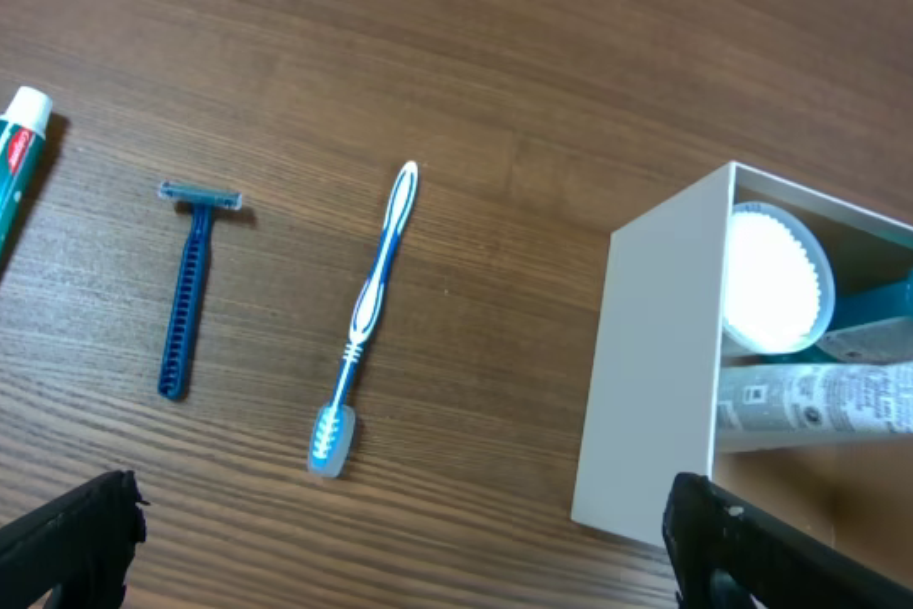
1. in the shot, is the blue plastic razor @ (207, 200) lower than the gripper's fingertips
no
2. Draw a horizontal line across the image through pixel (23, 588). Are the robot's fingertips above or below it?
above
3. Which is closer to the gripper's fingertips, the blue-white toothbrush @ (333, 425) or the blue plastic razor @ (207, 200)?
the blue-white toothbrush
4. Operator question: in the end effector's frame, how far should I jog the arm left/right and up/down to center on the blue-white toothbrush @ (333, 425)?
35 mm to the left and 102 mm down
